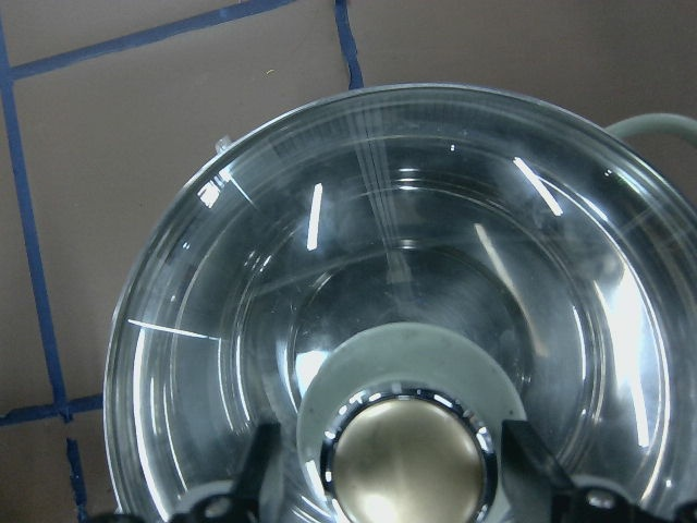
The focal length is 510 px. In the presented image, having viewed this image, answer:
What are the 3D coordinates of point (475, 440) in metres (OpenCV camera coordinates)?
(0.031, 0.045, 0.128)

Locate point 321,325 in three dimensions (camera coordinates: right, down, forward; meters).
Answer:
(-0.016, 0.036, 0.285)

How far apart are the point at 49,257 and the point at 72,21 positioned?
0.542 feet

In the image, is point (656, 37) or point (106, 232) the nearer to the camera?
point (656, 37)

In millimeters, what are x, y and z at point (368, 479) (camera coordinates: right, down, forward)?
(5, 56, 129)

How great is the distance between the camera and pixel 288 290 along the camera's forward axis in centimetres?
27.1

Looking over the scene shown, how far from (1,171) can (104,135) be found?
3.21 inches

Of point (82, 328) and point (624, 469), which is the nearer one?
point (624, 469)

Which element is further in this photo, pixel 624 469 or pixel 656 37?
pixel 656 37

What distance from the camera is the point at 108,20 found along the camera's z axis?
0.347 m

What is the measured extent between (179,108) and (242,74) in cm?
4.9

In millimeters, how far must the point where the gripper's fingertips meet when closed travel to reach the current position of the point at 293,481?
87

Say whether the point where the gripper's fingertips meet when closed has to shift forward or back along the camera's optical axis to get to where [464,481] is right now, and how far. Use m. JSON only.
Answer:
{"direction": "back", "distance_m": 0.033}

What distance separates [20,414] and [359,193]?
29.5cm

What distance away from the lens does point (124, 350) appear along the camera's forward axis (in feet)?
0.662

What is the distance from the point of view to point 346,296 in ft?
0.931

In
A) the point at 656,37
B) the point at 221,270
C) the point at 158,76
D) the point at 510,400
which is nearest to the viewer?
the point at 510,400

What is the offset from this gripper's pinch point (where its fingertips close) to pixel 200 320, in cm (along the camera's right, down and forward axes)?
(-7.9, -3.1, 6.8)

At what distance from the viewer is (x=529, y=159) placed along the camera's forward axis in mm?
203

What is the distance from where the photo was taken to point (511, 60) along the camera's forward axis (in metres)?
0.315

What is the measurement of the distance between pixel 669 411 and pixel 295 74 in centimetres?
27.6

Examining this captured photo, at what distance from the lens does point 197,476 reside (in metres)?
0.214

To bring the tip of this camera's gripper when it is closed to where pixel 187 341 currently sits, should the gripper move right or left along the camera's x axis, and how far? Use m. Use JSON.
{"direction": "left", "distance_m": 0.083}

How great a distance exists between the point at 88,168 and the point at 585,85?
0.329 metres

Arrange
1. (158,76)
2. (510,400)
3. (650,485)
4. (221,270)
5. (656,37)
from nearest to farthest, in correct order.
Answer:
(510,400), (650,485), (221,270), (656,37), (158,76)

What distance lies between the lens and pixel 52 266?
351mm

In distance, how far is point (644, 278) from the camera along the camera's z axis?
0.197 metres
